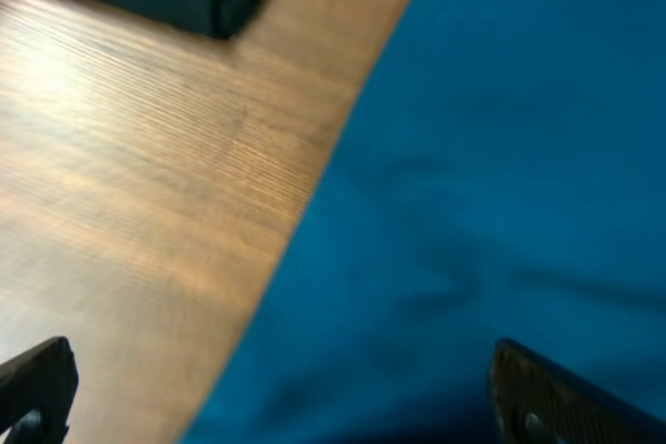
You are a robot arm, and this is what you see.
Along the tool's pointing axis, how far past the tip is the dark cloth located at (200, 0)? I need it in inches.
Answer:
about 5.5in
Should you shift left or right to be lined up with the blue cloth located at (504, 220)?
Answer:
right
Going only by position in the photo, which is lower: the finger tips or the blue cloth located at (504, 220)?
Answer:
the finger tips
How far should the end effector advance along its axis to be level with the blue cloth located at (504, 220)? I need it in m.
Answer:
about 0.157m
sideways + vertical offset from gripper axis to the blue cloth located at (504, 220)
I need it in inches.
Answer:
5.2in right, then 1.9in down
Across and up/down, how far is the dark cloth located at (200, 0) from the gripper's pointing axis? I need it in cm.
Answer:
3.7cm left, then 7.2cm up
